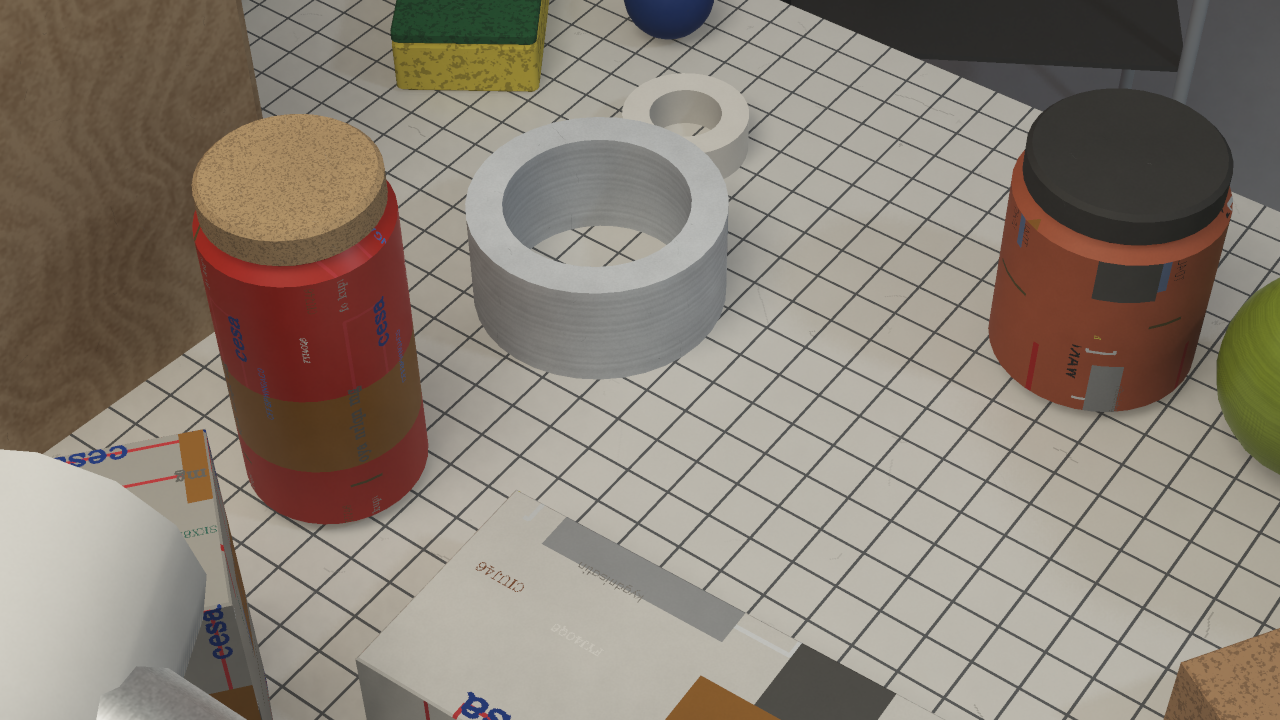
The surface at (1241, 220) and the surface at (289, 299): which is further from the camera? The surface at (1241, 220).
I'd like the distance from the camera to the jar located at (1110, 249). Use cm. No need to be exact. 75 cm.
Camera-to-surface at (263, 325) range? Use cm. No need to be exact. 69 cm.
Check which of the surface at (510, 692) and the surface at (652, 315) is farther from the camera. The surface at (652, 315).
